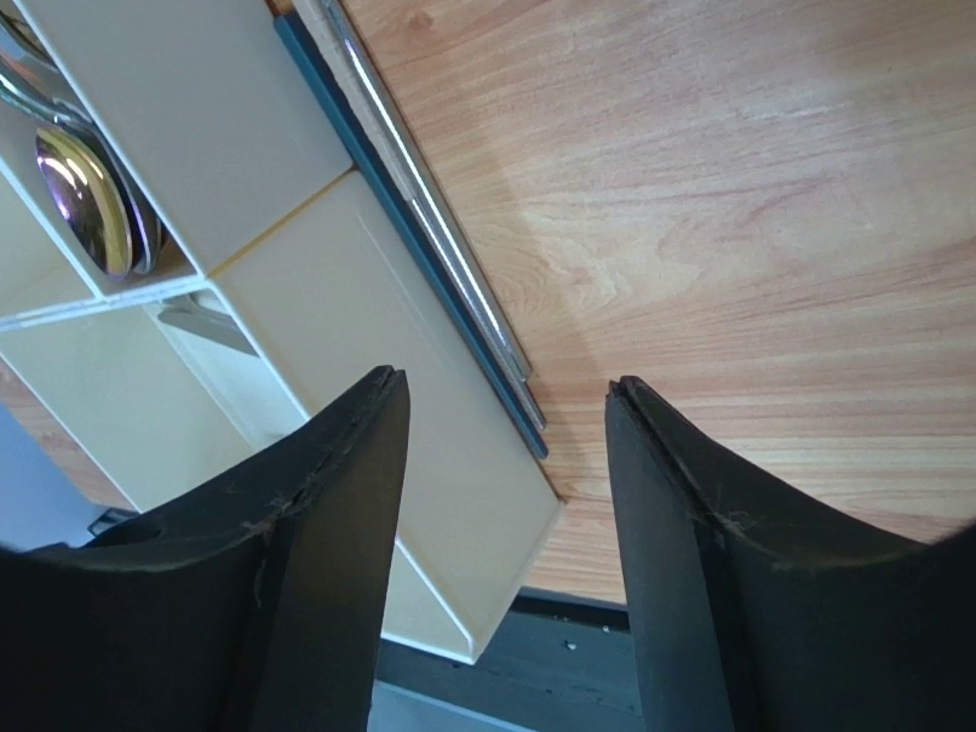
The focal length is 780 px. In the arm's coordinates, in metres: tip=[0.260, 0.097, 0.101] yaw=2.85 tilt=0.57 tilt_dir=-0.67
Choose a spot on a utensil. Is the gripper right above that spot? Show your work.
Utensil: at (75, 176)
Spot straight below the gripper: (676, 173)
Gap right in the picture ≈ -0.171 m
Gap up in the picture ≈ -0.015 m
Picture right, in the arm's axes = (cos(yaw), sin(yaw)) = (cos(2.85), sin(2.85)) = (-0.958, 0.287)
Picture up, in the arm's axes = (-sin(yaw), cos(yaw)) = (-0.287, -0.958)
Move = gap right × picture right + gap up × picture up = -0.171 × (-0.958, 0.287) + (-0.015) × (-0.287, -0.958) = (0.168, -0.035) m
Goal = tip + move = (0.260, 0.097) + (0.168, -0.035) = (0.428, 0.062) m
Distance to move = √(0.168² + (-0.035)²) = 0.172 m
Lined up (within 0.02 m)? 0.172 ≥ 0.02, so no
